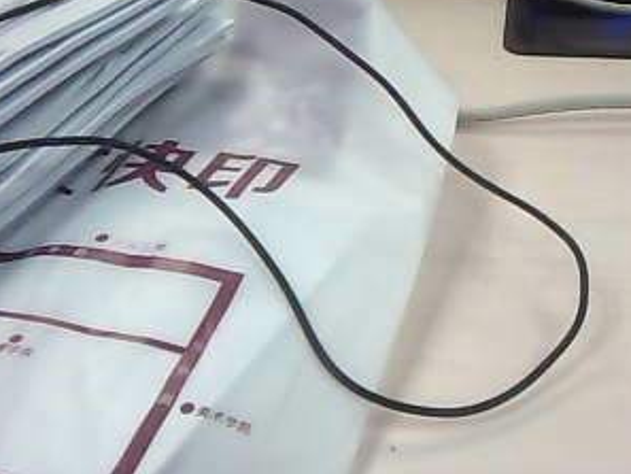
Camera-to-spot at 493,370 range?
a) 158.8 centimetres
b) 93.0 centimetres
c) 54.5 centimetres
d) 31.9 centimetres
d) 31.9 centimetres
Give me the range from the camera to the spot at 521,379.
a) 55.1 centimetres
b) 31.5 centimetres
b) 31.5 centimetres
In this picture, how far from the camera is the spot at 205,154?
a) 38.5 centimetres
b) 22.8 centimetres
a) 38.5 centimetres
Work out how far the spot at 56,356 is from the camera's viewpoint.
a) 61.2 centimetres
b) 30.2 centimetres
b) 30.2 centimetres
depth from camera for the spot at 243,273
a) 16.6 centimetres
b) 32.7 centimetres
b) 32.7 centimetres
From this vantage point, how far off is the spot at 183,305?
a) 31.7 centimetres
b) 18.1 centimetres
a) 31.7 centimetres
Determine the distance from the spot at 493,370 to the spot at 183,305.
a) 7.3 centimetres
b) 10.3 centimetres
b) 10.3 centimetres
Let me know the depth of the spot at 166,462.
a) 27.2 centimetres
b) 59.0 centimetres
c) 276.4 centimetres
d) 127.7 centimetres
a) 27.2 centimetres
